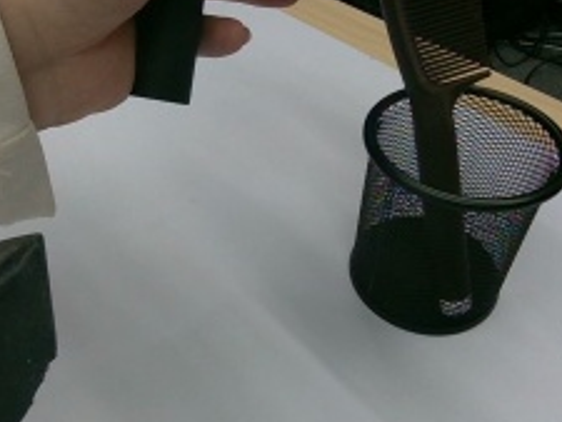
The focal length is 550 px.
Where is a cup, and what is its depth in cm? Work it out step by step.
Location: (448, 220)
Edges: (361, 200), (530, 220)
Apparent size = sqrt((530 - 361)^2 + (220 - 200)^2) = 170 px
Real size: about 7.4 cm
Depth = focal length * real size / apparent size = 550 * 7.4 / 170 = 23.9 cm
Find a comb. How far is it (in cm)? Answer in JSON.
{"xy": [430, 58], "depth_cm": 21.0}
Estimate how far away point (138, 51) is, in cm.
18.5
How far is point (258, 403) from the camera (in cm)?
25.7
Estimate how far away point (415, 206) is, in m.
0.228
